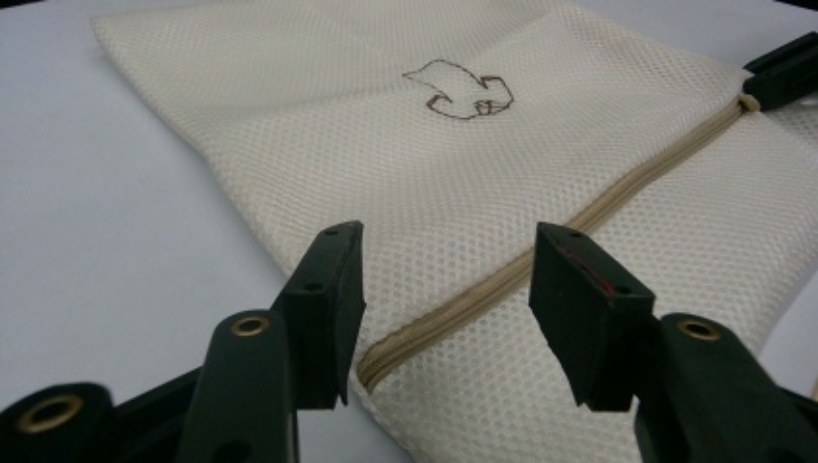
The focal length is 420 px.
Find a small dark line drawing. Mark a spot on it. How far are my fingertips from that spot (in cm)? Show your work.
Where the fingertips would meet: at (444, 259), depth ~ 11.4 cm
Small dark line drawing: at (460, 89), depth ~ 26.6 cm
Forward = object depth - fingertip depth = 26.6 - 11.4 = 15.2 cm
Right of the fingertips ~ 2.3 cm
Down from the fingertips ~ -9.8 cm
Distance = sqrt(forward**2 + right**2 + down**2) = sqrt(15.2**2 + 2.3**2 + (-9.8)**2) = 18.2 cm
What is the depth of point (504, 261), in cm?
16.9
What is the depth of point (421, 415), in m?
0.126
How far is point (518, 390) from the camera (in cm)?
13.3
